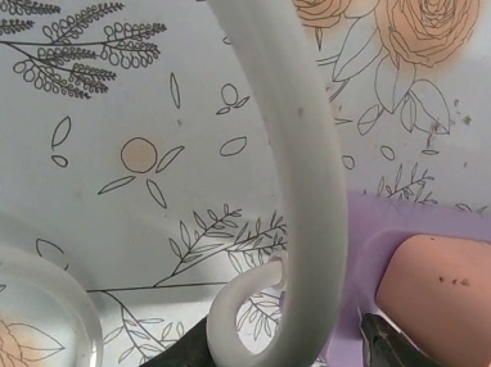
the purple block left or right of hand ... right
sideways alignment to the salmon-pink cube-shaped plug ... right 4 centimeters
